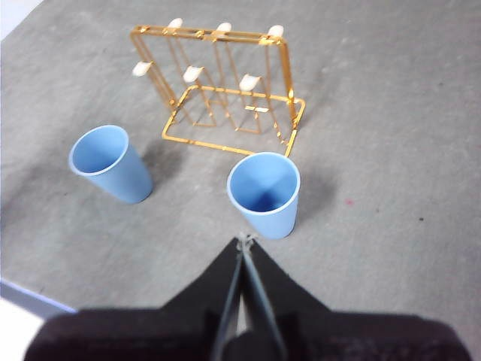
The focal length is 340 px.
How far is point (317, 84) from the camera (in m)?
0.588
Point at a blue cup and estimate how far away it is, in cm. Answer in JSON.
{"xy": [104, 157], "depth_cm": 51.3}
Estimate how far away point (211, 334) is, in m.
0.065
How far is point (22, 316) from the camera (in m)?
0.472
